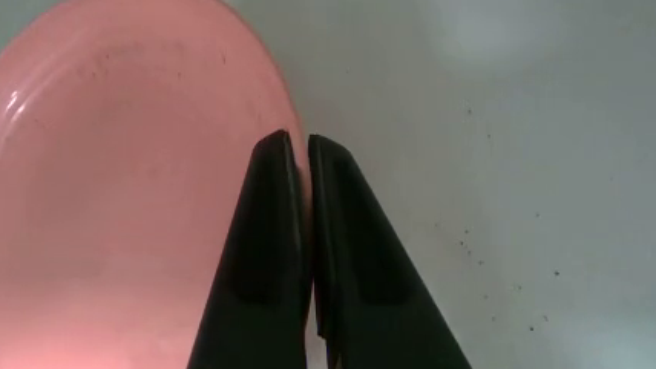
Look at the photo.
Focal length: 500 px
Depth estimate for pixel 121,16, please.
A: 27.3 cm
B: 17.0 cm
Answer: B
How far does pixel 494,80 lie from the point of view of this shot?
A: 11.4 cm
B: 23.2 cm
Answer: B
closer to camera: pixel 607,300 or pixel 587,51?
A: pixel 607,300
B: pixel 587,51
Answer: A
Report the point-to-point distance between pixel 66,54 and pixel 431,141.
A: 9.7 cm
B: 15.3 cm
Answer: B
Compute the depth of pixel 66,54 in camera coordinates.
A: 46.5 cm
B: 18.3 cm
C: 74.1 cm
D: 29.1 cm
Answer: B
